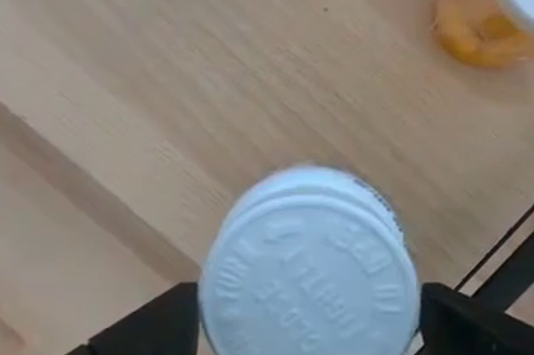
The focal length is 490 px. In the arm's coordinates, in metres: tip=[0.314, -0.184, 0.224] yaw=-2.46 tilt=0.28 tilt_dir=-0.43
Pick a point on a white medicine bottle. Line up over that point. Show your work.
White medicine bottle: pixel (309, 297)
Spot straight below the gripper: (317, 301)
Error right in the image ≈ -0.002 m
Error up in the image ≈ 0.004 m
Image right, in the arm's axes = (cos(yaw), sin(yaw)) = (cos(-2.46), sin(-2.46)) = (-0.777, -0.630)
Image up, in the arm's axes = (-sin(yaw), cos(yaw)) = (0.630, -0.777)
Move = error right × image right + error up × image up = -0.002 × (-0.777, -0.630) + 0.004 × (0.630, -0.777) = (0.004, -0.002) m
Goal = tip + move = (0.314, -0.184) + (0.004, -0.002) = (0.318, -0.186) m
Length of the move = √(0.004² + (-0.002)²) = 0.004 m
Lined up already (within 0.02 m)? 0.004 < 0.02, so yes
